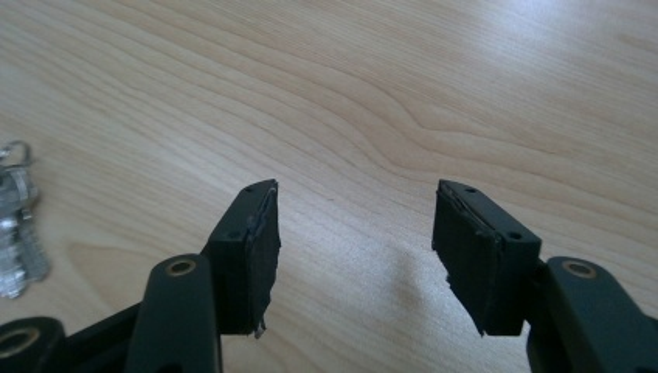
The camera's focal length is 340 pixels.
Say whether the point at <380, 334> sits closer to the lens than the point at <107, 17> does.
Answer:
yes
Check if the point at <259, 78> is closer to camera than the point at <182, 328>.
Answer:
no
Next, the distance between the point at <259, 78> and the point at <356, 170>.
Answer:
7.2 cm
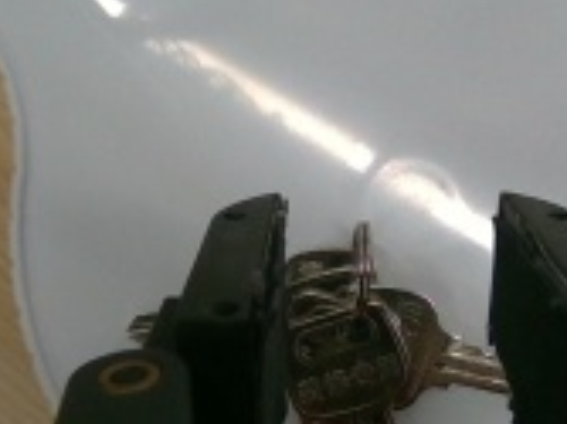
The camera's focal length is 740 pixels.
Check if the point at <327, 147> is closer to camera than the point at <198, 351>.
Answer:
no
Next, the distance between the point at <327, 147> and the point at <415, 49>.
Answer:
2.9 cm
